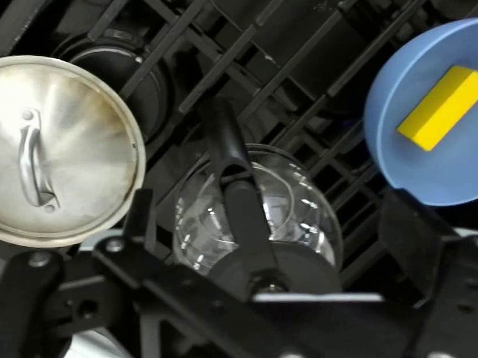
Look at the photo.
the yellow block how wide
1) 0.024m 2) 0.038m
Answer: 2) 0.038m
Estimate depth: the yellow block.
1) 0.194m 2) 0.396m
Answer: 2) 0.396m
